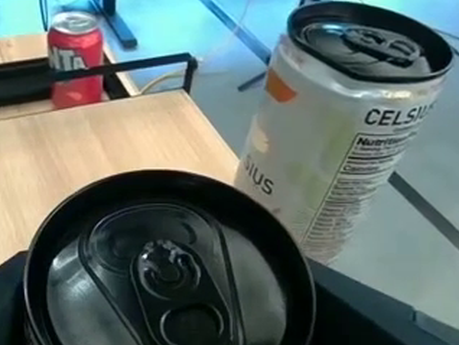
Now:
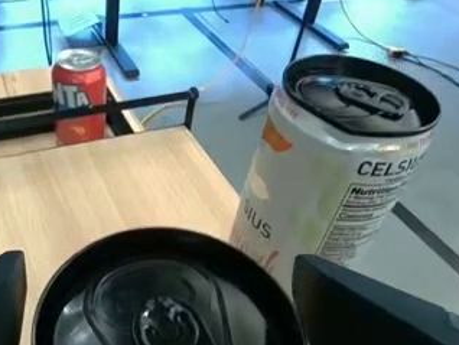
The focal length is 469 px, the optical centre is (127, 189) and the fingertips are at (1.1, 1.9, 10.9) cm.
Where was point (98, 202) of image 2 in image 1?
[95, 165]
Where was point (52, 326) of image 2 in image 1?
[45, 270]
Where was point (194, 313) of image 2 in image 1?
[195, 256]
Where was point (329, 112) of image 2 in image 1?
[336, 58]
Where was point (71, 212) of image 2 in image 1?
[67, 175]
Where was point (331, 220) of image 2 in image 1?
[335, 173]
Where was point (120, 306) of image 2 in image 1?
[117, 250]
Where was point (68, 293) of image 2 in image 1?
[61, 239]
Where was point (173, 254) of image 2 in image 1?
[172, 198]
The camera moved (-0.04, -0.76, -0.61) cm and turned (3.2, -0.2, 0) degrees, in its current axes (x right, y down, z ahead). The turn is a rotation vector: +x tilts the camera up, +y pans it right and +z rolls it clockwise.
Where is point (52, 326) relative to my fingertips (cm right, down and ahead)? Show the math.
Same point in image 1: (45, 270)
Lens distortion: small
Corrected for the turn = (45, 270) rotated by (-3.2, 0.2, 0) degrees = (46, 297)
Shift in y = 297 − 326 = -29 px
Pixels from centre = 297 − 189 = 108 px
Depth = (focal length × move down − pixels from centre × move ahead) ÷ shift = (469 × (-0.76) − 108 × (-0.61)) ÷ (-29) = (-356.44 − (-65.88)) ÷ (-29) = -290.56 ÷ (-29) = 10.0 cm
Right of the camera = (x − centre x) × depth ÷ focal length = (52 − 127) × 10.0 ÷ 469 = -1.6 cm
Down from the camera = (y − centre y) × depth ÷ focal length = (326 − 189) × 10.0 ÷ 469 = 2.9 cm
From the fingertips = (right, down, depth) − fingertips = (-1.6, 2.9, 10.0) − (1.1, 1.9, 10.9) = (-2.7, 1.0, -0.9) cm
If I closed now, would that point be between the fingertips? maybe
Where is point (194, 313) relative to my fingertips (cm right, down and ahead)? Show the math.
Same point in image 1: (195, 256)
Lens distortion: small
Corrected for the turn = (195, 256) rotated by (-3.2, 0.2, 0) degrees = (197, 283)
Shift in y = 283 − 313 = -30 px
Pixels from centre = 283 − 189 = 94 px
Depth = (focal length × move down − pixels from centre × move ahead) ÷ shift = (469 × (-0.76) − 94 × (-0.61)) ÷ (-30) = (-356.44 − (-57.34)) ÷ (-30) = -299.1 ÷ (-30) = 10.0 cm
Right of the camera = (x − centre x) × depth ÷ focal length = (194 − 127) × 10.0 ÷ 469 = 1.4 cm
Down from the camera = (y − centre y) × depth ÷ focal length = (313 − 189) × 10.0 ÷ 469 = 2.6 cm
From the fingertips = (right, down, depth) − fingertips = (1.4, 2.6, 10.0) − (1.1, 1.9, 10.9) = (0.3, 0.7, -0.9) cm
If I closed now, would that point be between the fingertips? yes
